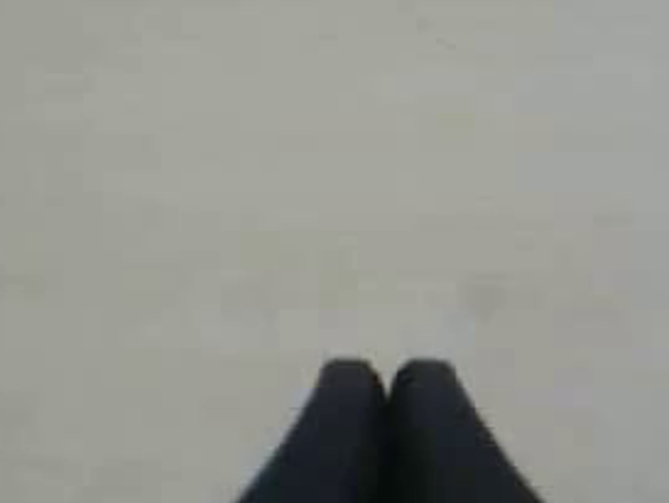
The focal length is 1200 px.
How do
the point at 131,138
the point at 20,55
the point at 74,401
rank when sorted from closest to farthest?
the point at 74,401, the point at 131,138, the point at 20,55

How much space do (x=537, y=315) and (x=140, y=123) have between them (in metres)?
0.165

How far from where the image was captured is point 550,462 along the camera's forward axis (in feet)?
1.072

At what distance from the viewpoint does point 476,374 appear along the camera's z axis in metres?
0.350

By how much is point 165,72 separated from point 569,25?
0.172m

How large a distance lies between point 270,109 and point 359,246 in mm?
86

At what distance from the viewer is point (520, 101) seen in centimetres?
45.9

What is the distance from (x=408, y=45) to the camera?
0.489 meters

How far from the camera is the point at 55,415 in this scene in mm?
333

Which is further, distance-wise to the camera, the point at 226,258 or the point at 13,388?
the point at 226,258

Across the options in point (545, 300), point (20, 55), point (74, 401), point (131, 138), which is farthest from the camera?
point (20, 55)

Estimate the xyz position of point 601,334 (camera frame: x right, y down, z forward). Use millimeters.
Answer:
(80, 25, 364)

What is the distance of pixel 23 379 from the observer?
1.124 feet

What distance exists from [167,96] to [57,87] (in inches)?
1.68

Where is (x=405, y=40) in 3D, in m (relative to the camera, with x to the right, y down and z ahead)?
(0.029, -0.087, 0.492)

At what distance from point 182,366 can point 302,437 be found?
25.1 cm

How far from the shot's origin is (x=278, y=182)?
0.415m

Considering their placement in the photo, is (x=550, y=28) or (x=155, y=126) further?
(x=550, y=28)

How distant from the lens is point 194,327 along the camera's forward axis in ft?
1.178

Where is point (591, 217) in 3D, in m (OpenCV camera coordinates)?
(0.087, -0.012, 0.406)

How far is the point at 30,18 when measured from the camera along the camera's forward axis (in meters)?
0.496

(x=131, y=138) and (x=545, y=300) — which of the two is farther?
(x=131, y=138)

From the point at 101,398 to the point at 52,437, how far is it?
1.7 centimetres
